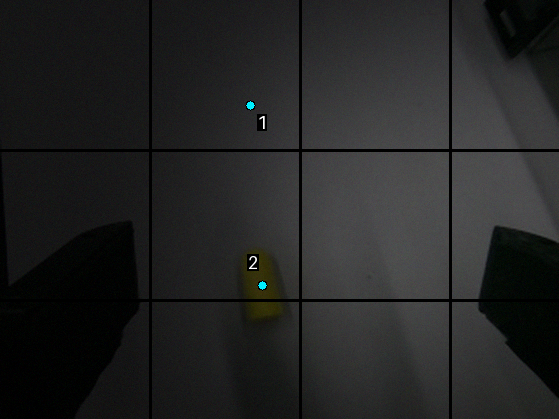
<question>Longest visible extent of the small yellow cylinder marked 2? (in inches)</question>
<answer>1.0in.</answer>
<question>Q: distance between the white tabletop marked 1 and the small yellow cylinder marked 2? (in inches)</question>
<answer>3.0in.</answer>
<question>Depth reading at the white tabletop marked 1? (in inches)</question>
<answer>6.2in.</answer>
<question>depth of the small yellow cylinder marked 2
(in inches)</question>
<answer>5.0in.</answer>
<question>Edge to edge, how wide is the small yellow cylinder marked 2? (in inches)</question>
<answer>0.4in.</answer>
